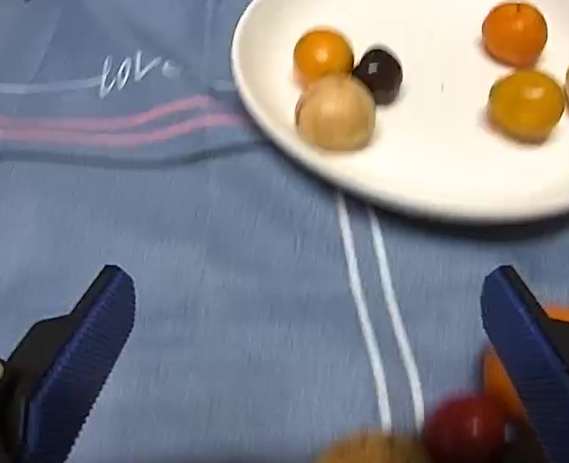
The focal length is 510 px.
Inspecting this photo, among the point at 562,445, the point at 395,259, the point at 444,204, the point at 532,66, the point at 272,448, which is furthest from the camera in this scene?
the point at 532,66

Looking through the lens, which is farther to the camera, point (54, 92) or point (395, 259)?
point (54, 92)

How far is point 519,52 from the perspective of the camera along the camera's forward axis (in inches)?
10.91

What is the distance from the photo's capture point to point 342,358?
198 mm

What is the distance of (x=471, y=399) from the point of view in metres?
0.161

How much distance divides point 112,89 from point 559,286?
0.909 ft

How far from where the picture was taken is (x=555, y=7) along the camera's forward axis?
299mm

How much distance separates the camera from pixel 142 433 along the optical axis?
0.183 meters

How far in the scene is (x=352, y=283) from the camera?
0.217m

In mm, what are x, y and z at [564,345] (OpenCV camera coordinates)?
(51, 23, 82)

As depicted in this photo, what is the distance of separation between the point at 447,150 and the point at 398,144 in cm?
2.6

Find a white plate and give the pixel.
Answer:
[436, 187]

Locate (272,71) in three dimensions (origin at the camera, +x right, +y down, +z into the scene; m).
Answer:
(-0.007, -0.092, 0.280)

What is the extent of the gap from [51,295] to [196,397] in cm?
8.5

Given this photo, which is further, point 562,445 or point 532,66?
point 532,66

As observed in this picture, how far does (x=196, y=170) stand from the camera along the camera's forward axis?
258mm

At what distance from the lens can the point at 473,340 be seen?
0.198 m

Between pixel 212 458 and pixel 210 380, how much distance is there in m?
0.032
